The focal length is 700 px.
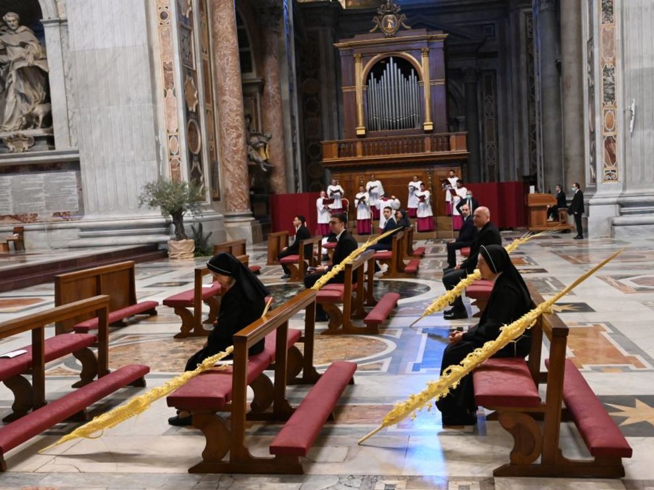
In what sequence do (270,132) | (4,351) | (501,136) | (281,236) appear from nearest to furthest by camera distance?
(4,351) → (281,236) → (270,132) → (501,136)

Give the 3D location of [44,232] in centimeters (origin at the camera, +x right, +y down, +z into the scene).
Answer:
(-701, -32, 1751)

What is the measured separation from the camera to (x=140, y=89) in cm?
1611

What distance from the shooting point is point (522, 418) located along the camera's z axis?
3348 mm

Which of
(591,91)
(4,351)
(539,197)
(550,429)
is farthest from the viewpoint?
(539,197)

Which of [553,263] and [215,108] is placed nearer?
[553,263]

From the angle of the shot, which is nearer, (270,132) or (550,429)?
(550,429)

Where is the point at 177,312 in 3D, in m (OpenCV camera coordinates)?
(-1.56, 0.71, 7.38)

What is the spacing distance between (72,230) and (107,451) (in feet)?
46.8

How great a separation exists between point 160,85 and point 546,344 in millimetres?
12757

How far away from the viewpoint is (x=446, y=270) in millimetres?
8515

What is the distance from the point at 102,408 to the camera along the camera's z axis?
4851 millimetres

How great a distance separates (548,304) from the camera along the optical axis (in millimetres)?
3509

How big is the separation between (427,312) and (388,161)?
18.1m

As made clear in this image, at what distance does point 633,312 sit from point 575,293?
150cm

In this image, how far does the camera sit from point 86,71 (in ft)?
53.4

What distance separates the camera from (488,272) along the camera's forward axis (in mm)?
4079

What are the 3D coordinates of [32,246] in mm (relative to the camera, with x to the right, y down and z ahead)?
(-7393, 41, 17667)

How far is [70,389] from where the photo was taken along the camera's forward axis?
17.7 feet

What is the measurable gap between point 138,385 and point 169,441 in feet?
4.25

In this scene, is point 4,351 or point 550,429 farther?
point 4,351

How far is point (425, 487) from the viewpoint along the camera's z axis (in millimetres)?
3284

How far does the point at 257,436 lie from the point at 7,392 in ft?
7.85
